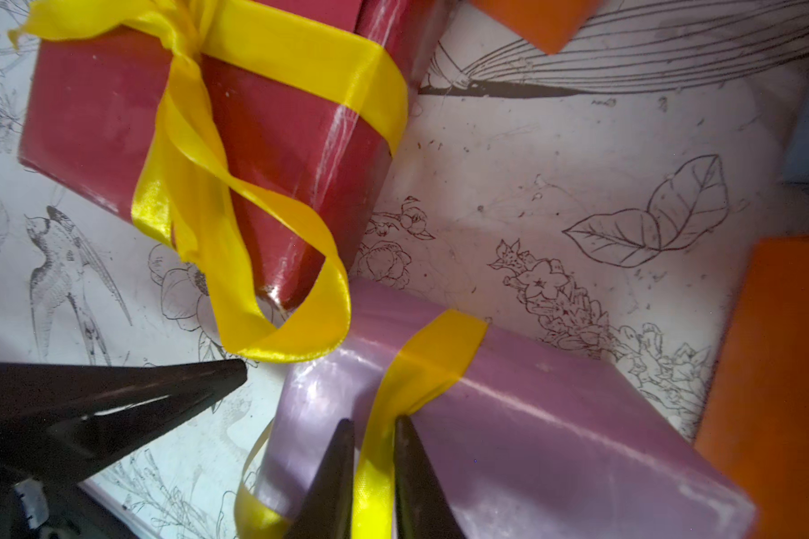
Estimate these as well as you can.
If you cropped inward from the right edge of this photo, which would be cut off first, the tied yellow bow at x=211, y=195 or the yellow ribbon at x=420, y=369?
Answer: the yellow ribbon
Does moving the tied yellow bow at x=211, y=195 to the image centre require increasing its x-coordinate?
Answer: yes
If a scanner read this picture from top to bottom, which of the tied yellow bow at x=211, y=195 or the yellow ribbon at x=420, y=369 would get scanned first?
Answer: the tied yellow bow
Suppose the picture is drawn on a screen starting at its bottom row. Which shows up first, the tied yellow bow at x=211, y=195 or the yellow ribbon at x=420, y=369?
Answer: the yellow ribbon
